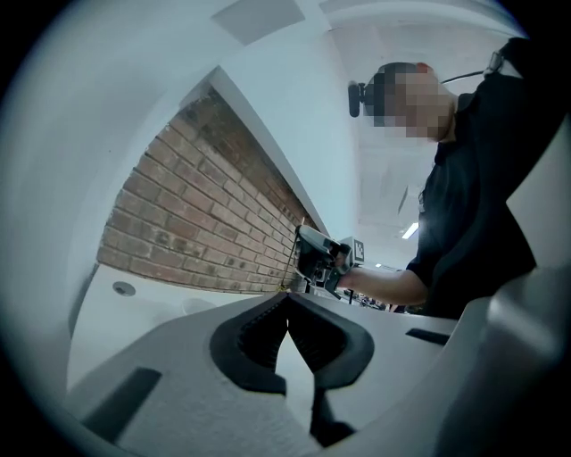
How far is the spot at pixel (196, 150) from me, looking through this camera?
The spot at pixel (196, 150) sits about 392 mm away.
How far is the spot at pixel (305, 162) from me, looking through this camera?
The spot at pixel (305, 162) sits about 699 mm away.
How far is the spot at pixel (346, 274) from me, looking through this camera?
The spot at pixel (346, 274) sits about 289 mm away.
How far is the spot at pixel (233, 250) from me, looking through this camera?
The spot at pixel (233, 250) sits about 617 mm away.
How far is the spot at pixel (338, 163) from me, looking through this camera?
The spot at pixel (338, 163) sits about 1180 mm away.
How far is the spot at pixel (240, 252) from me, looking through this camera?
The spot at pixel (240, 252) sits about 656 mm away.
